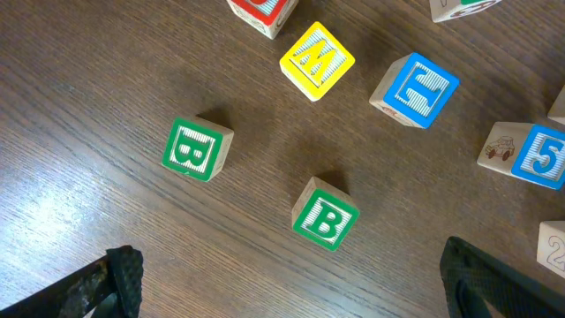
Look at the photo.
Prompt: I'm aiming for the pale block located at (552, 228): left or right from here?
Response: Right.

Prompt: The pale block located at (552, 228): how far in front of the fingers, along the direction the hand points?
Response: 0.076 meters.

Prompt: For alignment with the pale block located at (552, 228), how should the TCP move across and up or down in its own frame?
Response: Right 0.176 meters; down 0.049 meters.

